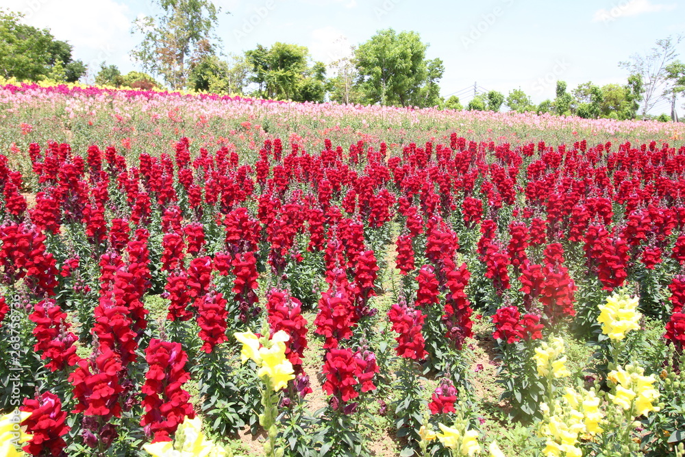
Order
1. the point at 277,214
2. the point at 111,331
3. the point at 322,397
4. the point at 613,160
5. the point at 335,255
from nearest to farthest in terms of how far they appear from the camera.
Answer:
the point at 111,331
the point at 322,397
the point at 335,255
the point at 277,214
the point at 613,160

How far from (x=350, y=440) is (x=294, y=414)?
0.53 meters

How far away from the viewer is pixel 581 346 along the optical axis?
552cm

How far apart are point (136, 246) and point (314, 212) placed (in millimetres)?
2676

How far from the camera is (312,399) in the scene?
4.64 m

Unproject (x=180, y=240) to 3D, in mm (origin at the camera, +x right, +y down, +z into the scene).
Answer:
(-1989, 143, 5363)

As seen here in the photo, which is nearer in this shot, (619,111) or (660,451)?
(660,451)

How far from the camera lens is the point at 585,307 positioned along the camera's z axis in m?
5.72

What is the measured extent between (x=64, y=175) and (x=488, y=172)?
32.4ft

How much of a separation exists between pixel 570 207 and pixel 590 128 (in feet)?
60.8

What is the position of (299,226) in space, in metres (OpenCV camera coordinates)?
(-0.71, -0.03, 7.20)

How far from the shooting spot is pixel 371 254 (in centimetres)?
480

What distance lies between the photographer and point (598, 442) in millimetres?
3303

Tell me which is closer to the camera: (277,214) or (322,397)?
(322,397)

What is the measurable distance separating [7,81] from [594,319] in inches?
1156

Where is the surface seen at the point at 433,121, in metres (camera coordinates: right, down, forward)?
(4.67, -5.45, 22.30)

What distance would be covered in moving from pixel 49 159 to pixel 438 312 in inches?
317

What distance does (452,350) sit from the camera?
14.5ft

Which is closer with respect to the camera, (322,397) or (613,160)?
(322,397)

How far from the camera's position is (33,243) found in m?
5.01

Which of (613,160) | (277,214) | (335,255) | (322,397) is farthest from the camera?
(613,160)

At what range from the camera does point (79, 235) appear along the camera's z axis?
706 centimetres

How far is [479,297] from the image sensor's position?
6.38 m
